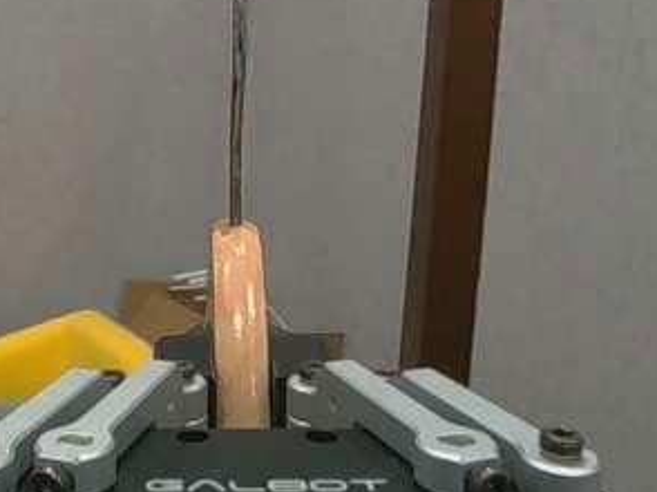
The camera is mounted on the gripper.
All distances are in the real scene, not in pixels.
1. How much is the distance from the spot at (378,249) to the spot at (389,166)?
approx. 0.6 ft
2. please estimate depth for the spot at (262,157)
approx. 7.8 ft
3. Which is closer: the spot at (389,166), the spot at (287,157)?
the spot at (389,166)
